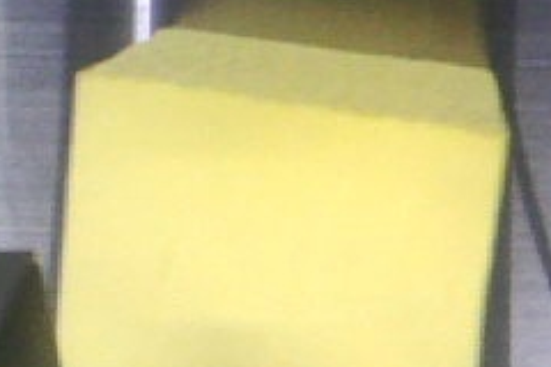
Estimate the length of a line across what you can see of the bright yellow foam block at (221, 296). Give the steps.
Actual span: about 5.4 cm
Edge pixels: (59, 277), (481, 328)
Span in the image = sqrt((481 - 59)^2 + (328 - 277)^2) = 425 px
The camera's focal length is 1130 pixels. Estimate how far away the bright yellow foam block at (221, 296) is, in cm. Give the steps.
Depth = focal length * actual span / span in the image = 1130 * 5.4 / 425 = 14.4 cm
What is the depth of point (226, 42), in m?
0.19
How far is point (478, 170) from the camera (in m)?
0.14
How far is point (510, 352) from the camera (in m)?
0.20
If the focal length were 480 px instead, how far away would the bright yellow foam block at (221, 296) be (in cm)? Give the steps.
Depth = focal length * actual span / span in the image = 480 * 5.4 / 425 = 6.1 cm
